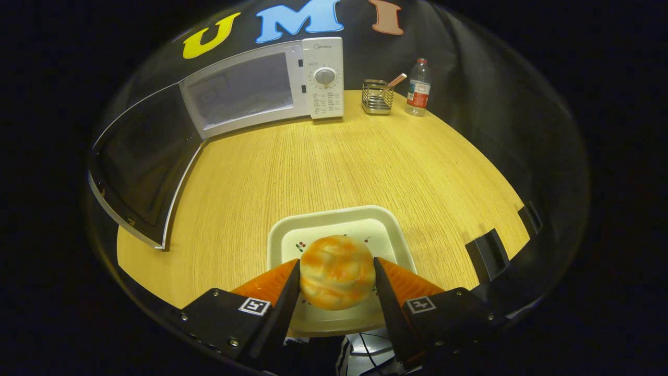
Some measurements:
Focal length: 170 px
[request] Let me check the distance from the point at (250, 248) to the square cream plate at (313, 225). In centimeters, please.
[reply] Straight line: 9.0 cm.
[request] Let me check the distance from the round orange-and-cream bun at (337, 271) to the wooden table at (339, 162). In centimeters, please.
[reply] Straight line: 20.9 cm.
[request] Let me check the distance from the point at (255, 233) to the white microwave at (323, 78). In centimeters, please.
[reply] Straight line: 32.9 cm.
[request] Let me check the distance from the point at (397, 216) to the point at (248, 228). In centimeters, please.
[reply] Straight line: 19.9 cm.
